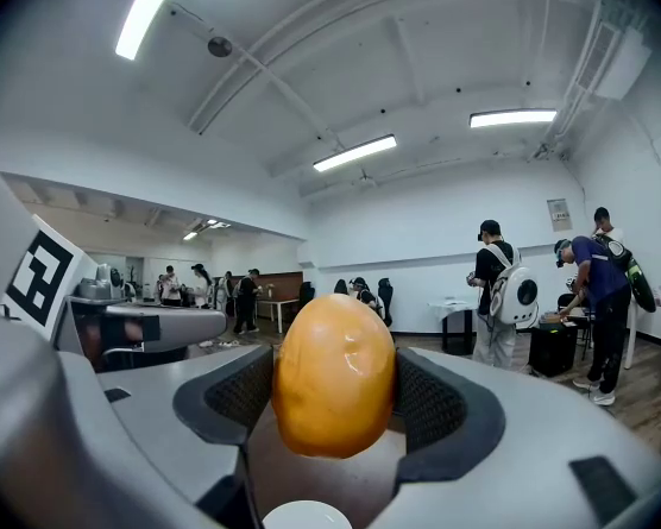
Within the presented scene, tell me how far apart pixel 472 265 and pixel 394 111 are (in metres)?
3.050

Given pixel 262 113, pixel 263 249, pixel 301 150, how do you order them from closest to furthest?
1. pixel 262 113
2. pixel 301 150
3. pixel 263 249

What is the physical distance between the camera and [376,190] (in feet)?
12.923

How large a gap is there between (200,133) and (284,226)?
2449 millimetres

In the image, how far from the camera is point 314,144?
2946mm

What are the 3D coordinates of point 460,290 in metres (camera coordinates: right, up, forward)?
(2.513, -0.514, 3.025)

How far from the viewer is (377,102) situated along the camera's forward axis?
2059 millimetres

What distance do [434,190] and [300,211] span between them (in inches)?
123.80

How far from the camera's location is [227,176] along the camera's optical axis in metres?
2.743

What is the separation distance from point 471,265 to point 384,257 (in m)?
1.772

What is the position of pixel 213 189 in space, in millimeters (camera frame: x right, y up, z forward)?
(-1922, 1222, 2533)

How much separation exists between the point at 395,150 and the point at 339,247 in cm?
249.1

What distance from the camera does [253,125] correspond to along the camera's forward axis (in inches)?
94.93

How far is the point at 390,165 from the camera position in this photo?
3.475 meters

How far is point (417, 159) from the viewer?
3110 mm

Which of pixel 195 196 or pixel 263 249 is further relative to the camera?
pixel 263 249

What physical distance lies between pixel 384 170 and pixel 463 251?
7.638 ft

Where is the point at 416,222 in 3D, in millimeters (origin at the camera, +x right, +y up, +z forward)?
(1788, 863, 3478)

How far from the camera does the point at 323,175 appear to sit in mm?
3896

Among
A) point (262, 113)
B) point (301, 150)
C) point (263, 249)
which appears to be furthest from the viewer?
point (263, 249)

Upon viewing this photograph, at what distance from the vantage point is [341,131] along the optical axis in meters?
2.673

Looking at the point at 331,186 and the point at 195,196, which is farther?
the point at 331,186

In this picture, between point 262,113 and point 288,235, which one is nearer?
point 262,113
